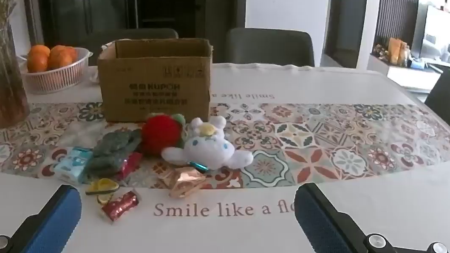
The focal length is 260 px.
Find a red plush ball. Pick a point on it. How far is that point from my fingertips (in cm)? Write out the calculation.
Where the fingertips would meet: pixel (188, 182), depth ≈ 12.9 cm
Red plush ball: pixel (160, 135), depth ≈ 44.4 cm
Forward = object depth - fingertip depth = 44.4 - 12.9 = 31.5 cm
Right of the fingertips ≈ -4.5 cm
Down from the fingertips ≈ 0.5 cm
Total distance = √(forward² + right² + down²) = √(31.5² + (-4.5)² + 0.5²) = 31.8 cm
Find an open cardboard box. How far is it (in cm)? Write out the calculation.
Position in the image: (155, 84)
Edge pixels: (99, 81), (210, 79)
Apparent size = √((210 - 99)² + (81 - 79)²) = 111 px
Real size ≈ 22.9 cm
Distance = focal length · real size / apparent size = 260 · 22.9 / 111 = 53.6 cm
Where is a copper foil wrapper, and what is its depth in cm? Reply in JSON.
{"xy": [187, 179], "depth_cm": 37.6}
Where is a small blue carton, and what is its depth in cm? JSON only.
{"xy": [75, 164], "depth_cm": 41.0}
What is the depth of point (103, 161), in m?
0.398
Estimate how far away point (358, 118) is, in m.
0.574
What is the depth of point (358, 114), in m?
0.590
